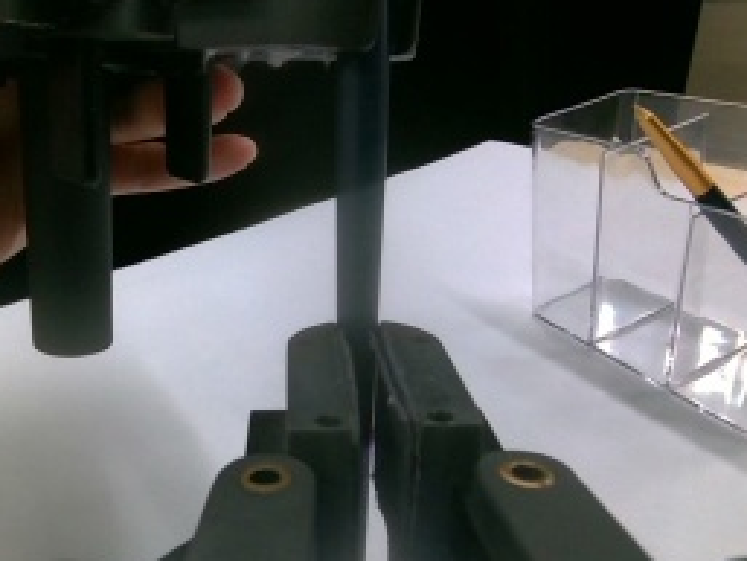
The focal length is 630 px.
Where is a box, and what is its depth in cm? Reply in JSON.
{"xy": [649, 289], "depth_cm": 25.1}
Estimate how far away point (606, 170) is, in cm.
24.9
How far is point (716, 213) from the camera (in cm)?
21.2
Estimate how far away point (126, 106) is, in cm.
16.8
